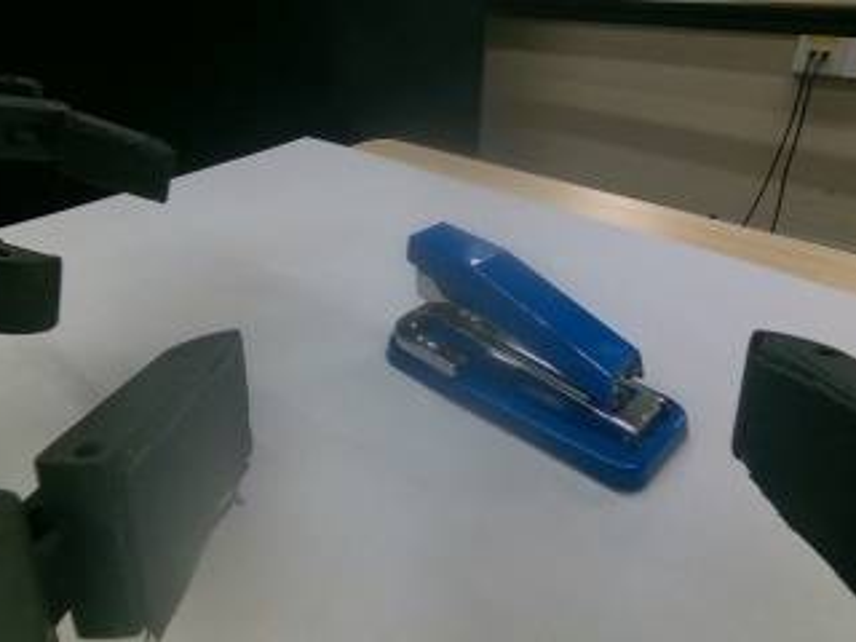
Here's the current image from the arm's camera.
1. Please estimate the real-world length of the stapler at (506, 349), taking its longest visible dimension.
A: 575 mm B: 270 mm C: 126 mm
C
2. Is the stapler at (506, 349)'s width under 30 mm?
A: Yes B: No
B
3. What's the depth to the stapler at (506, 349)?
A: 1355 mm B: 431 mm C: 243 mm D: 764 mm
C
